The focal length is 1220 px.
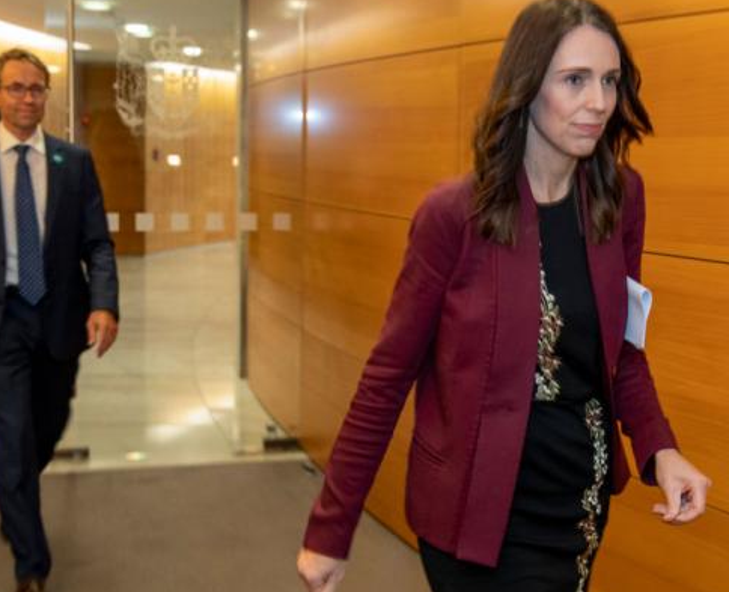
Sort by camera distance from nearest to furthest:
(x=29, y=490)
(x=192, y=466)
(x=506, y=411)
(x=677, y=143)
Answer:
(x=506, y=411) < (x=677, y=143) < (x=29, y=490) < (x=192, y=466)

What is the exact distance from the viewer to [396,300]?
199 centimetres

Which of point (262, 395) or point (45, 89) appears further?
point (262, 395)

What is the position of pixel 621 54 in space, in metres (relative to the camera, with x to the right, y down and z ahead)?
(0.43, -0.40, 2.03)

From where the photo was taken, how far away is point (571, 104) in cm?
194

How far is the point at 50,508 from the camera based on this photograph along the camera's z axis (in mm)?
5165

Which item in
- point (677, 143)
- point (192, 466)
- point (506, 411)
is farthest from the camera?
point (192, 466)

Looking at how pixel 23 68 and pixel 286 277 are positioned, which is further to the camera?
pixel 286 277

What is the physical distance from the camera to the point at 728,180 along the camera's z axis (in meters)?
2.93

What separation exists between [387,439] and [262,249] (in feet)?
13.4

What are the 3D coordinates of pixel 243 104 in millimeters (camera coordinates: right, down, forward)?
(-596, -940, 6005)

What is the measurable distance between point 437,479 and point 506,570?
0.18m

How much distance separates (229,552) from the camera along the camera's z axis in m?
4.63

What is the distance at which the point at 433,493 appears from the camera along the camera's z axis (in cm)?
198

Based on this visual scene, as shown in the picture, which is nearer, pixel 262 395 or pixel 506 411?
pixel 506 411

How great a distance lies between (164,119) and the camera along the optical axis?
5787 mm

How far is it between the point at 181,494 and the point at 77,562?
0.94m

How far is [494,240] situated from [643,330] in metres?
0.36

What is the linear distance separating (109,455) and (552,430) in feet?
14.0

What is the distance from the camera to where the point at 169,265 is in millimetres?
5841

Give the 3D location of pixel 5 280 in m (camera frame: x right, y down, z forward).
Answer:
(-1.14, -0.05, 3.87)

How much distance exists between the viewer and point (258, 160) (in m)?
6.00

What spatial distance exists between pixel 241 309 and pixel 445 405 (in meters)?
4.24
